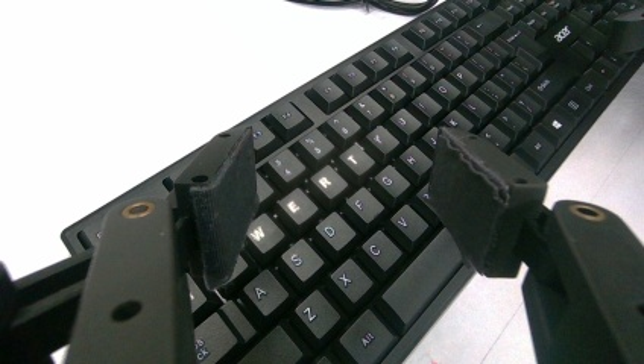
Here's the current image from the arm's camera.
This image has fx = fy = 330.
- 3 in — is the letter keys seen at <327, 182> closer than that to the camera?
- No.
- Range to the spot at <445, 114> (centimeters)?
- 18.8 cm.
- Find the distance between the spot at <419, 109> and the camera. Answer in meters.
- 0.180 m.
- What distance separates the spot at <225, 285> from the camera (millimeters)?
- 127 mm.
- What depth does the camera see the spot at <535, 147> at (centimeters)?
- 17.9 cm.
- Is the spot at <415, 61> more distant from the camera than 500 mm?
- No.
